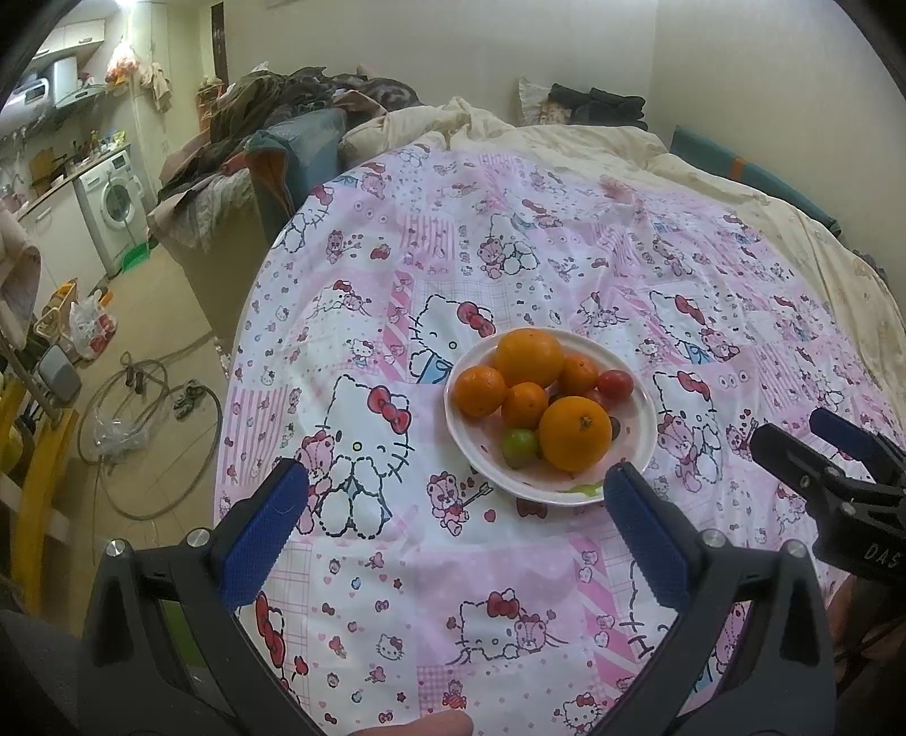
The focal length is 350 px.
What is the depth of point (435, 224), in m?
0.506
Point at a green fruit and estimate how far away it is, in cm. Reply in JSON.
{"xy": [520, 448], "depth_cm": 26.7}
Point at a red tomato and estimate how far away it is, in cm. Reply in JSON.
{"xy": [615, 384], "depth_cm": 30.3}
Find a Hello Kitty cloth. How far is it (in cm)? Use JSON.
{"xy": [417, 591], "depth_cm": 19.5}
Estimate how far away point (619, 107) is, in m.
1.120
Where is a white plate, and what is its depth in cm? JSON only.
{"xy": [542, 484], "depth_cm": 26.0}
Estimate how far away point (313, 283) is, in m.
0.396
